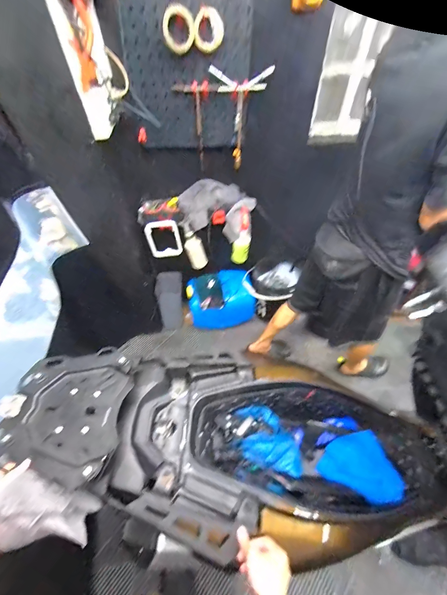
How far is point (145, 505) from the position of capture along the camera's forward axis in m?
0.520

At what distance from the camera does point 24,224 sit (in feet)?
4.134

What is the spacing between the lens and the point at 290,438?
79.2cm

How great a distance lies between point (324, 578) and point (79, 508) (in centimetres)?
112.7

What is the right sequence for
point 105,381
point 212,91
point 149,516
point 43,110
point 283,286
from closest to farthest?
1. point 149,516
2. point 105,381
3. point 43,110
4. point 212,91
5. point 283,286

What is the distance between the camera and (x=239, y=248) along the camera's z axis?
146.3cm

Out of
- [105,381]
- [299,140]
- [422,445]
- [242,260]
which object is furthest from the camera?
[242,260]

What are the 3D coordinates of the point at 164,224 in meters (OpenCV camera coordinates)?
(-0.306, -0.379, 1.396)

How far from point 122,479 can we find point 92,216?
1.068 meters

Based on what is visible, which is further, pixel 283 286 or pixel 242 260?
pixel 283 286

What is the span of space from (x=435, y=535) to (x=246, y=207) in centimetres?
143.8

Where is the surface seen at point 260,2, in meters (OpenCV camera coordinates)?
(0.125, -0.988, 0.912)

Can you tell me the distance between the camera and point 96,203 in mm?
1205

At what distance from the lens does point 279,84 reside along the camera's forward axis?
1.102 m

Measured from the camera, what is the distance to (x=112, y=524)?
2.412ft

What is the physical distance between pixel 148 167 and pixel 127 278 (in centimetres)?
60.8

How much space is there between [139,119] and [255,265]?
1.012m

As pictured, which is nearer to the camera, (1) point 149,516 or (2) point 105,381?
(1) point 149,516

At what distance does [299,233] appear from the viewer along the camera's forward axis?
164.8 cm

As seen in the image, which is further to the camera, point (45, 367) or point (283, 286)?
point (283, 286)

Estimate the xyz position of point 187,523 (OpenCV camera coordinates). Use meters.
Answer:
(-0.071, 0.448, 0.526)

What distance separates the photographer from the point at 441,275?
0.254m

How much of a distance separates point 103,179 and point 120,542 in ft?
4.234
